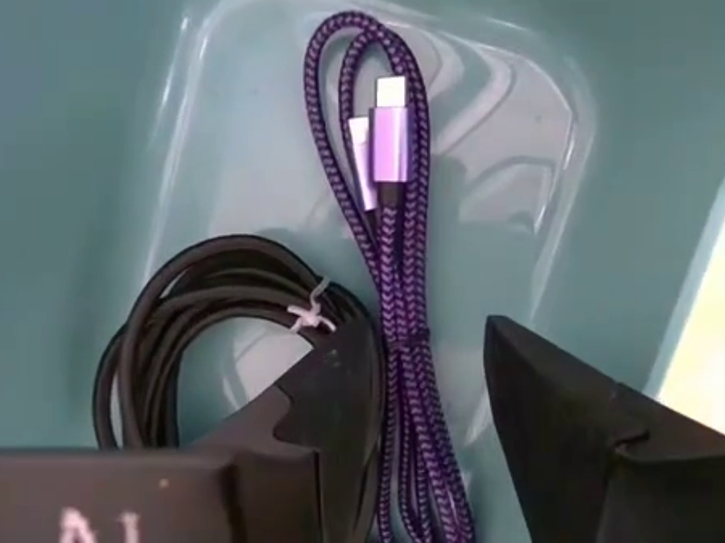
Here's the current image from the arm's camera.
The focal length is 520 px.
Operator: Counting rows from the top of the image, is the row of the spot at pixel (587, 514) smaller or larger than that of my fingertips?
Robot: larger
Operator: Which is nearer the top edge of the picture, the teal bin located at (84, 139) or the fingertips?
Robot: the teal bin located at (84, 139)
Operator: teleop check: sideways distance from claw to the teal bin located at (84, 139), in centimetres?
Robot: left by 9
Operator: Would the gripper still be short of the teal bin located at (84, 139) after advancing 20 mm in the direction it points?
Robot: yes
